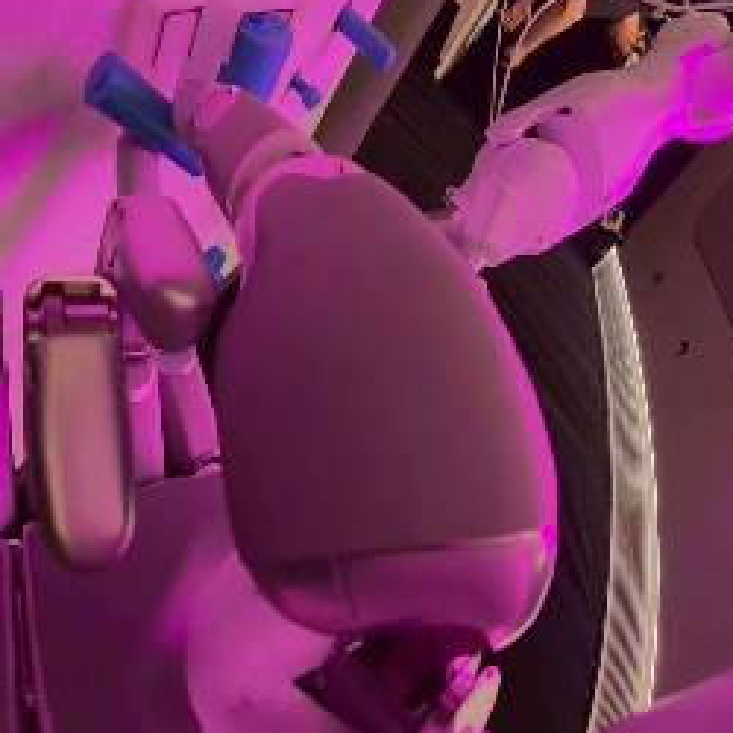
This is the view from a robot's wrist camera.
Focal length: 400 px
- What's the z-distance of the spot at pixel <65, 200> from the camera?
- 4.5 in
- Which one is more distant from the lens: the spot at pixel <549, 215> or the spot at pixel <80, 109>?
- the spot at pixel <549, 215>
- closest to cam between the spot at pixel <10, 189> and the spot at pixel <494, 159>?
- the spot at pixel <10, 189>
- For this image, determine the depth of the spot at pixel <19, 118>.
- 2.8 in
